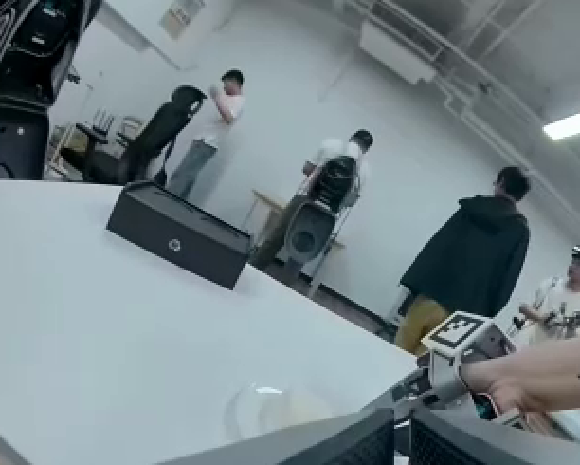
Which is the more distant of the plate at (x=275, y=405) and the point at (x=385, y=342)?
point at (x=385, y=342)
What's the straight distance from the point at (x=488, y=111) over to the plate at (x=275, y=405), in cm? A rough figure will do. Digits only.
406
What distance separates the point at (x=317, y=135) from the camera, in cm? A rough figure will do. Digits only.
360
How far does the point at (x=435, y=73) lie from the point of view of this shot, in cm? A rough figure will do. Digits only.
273
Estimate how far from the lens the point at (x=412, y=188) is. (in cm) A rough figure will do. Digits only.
338
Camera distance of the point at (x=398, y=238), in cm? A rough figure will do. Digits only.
343
